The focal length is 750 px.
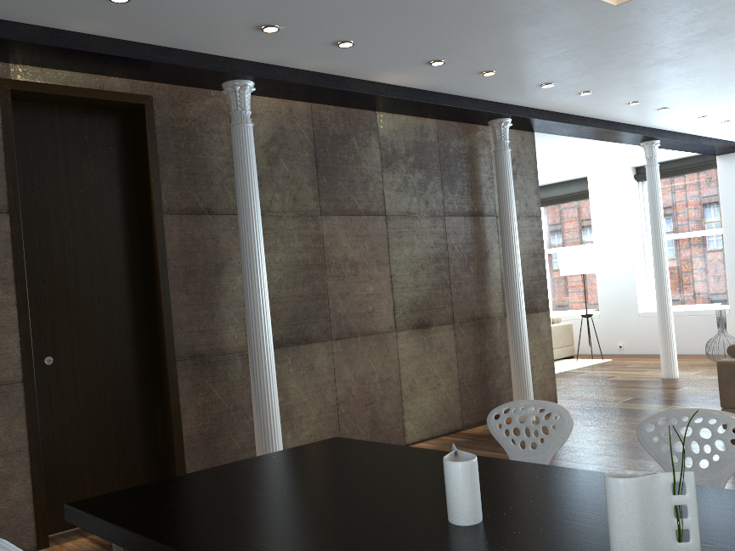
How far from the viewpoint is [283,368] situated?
223 inches

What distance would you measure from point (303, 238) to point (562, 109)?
3239 millimetres

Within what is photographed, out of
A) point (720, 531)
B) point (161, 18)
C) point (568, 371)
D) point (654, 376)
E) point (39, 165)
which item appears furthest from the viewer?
point (568, 371)

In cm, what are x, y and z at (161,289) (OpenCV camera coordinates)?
(-138, 9, 505)

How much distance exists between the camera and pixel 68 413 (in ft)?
15.8

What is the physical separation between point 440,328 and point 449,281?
1.48 feet

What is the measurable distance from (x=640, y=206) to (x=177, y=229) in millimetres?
9108

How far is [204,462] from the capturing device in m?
5.16

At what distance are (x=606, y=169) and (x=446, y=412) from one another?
6954mm

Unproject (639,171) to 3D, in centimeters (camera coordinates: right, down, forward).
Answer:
(435, -166, 1217)

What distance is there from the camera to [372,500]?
2235mm

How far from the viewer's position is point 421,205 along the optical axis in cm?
682

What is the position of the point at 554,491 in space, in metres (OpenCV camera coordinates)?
(0.54, 0.63, 2.17)

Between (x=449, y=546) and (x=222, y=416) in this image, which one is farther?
(x=222, y=416)

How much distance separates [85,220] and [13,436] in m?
1.47

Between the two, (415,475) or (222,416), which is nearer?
(415,475)

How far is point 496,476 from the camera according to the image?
2.39 meters

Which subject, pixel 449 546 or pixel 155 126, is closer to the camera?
pixel 449 546

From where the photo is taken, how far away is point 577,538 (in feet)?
5.79

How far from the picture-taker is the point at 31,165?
4781mm

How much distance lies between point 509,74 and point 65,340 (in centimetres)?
389

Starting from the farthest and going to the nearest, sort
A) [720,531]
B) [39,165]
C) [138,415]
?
1. [138,415]
2. [39,165]
3. [720,531]

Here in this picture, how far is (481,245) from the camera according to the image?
7342 mm
